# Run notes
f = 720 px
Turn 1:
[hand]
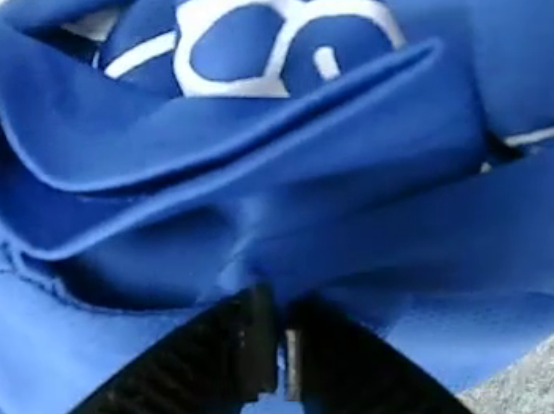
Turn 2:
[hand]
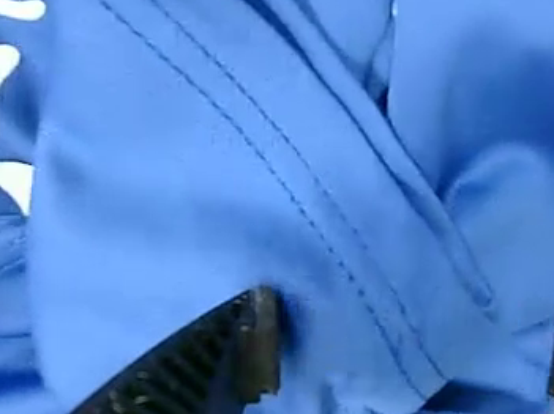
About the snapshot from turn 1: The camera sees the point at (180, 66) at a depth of 13.5 cm.
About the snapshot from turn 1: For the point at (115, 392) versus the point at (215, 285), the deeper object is the point at (215, 285).
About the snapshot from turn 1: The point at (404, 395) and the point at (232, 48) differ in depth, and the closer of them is the point at (404, 395).
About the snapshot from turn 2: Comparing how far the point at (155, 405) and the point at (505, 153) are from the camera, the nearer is the point at (155, 405).
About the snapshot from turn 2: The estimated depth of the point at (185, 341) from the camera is 11.6 cm.
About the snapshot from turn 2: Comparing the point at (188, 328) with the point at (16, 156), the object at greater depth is the point at (16, 156).
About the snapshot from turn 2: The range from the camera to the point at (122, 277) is 13.9 cm.
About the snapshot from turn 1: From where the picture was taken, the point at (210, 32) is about 13.2 cm away.
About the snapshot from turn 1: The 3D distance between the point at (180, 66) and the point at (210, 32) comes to 0.9 cm.
